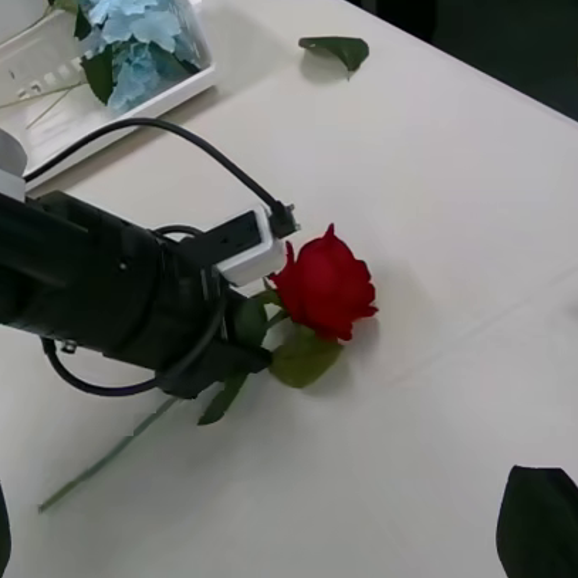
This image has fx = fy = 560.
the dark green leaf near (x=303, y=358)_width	4 centimetres.
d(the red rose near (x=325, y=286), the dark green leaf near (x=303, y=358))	7 centimetres.
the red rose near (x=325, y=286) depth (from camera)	39 centimetres.
